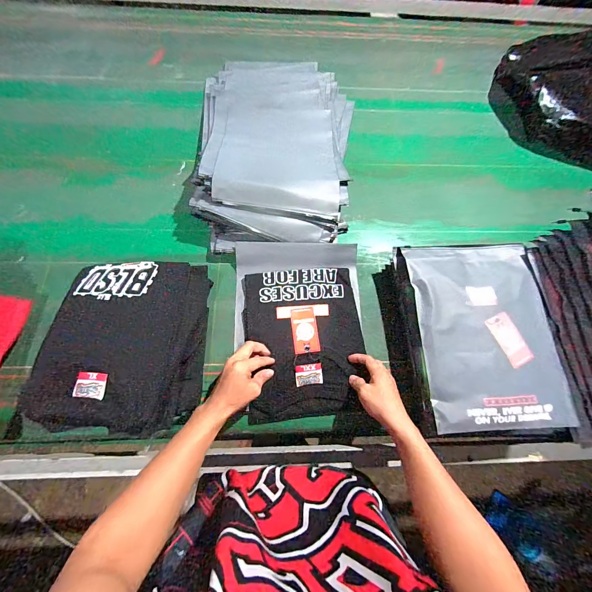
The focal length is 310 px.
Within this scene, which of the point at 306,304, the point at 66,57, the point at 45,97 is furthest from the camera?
the point at 66,57

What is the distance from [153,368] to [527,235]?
2.528 feet

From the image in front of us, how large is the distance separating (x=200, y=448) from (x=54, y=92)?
3.151ft

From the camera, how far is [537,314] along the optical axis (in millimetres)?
562

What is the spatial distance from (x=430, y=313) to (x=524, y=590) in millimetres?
357

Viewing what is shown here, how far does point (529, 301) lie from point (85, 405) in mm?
808

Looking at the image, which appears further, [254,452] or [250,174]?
[250,174]

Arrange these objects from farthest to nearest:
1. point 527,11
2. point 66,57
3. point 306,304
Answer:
1. point 527,11
2. point 66,57
3. point 306,304

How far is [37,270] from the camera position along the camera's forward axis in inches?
25.98

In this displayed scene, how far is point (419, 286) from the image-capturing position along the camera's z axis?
0.559 metres

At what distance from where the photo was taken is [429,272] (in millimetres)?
569

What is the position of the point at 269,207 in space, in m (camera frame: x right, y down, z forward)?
(-0.054, -0.182, 0.634)

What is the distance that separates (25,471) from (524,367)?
0.870 meters

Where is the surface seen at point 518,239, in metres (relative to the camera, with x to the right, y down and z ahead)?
(0.459, -0.116, 0.632)

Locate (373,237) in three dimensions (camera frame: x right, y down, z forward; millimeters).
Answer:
(177, -134, 696)

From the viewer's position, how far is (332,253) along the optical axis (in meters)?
0.657

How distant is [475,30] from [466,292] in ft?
3.171

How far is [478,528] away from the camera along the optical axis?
14.70 inches

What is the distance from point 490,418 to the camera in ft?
1.600

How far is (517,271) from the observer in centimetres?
59.0

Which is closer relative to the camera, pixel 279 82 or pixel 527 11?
pixel 279 82

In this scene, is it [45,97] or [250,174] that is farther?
[45,97]

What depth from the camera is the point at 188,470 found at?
1.393 feet
